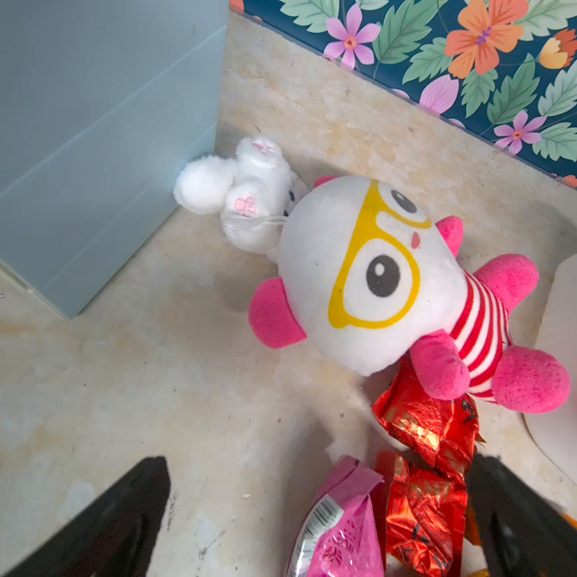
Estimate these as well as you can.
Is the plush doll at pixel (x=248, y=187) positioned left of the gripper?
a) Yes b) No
a) Yes
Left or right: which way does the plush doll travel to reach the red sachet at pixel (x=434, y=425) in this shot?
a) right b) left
a) right
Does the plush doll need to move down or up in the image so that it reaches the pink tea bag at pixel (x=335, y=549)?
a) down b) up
a) down
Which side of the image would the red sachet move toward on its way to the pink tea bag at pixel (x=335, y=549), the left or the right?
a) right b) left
b) left
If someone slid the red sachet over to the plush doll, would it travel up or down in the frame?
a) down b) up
b) up
